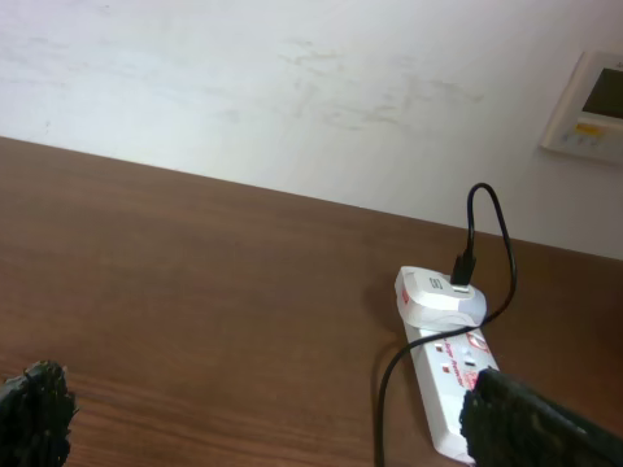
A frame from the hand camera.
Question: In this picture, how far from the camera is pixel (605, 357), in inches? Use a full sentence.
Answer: Pixel (605, 357) lies at roughly 17.5 in from the camera.

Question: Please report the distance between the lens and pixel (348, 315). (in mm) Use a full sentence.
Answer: Pixel (348, 315) lies at roughly 406 mm from the camera.

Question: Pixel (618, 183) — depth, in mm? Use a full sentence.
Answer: The distance between the lens and pixel (618, 183) is 622 mm.

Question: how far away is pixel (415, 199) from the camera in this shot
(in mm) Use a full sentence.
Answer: From the lens, pixel (415, 199) is about 634 mm away.

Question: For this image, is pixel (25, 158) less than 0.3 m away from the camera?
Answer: no

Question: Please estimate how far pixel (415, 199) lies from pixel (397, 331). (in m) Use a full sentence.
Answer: The 3D distance between pixel (415, 199) and pixel (397, 331) comes to 0.281 m.

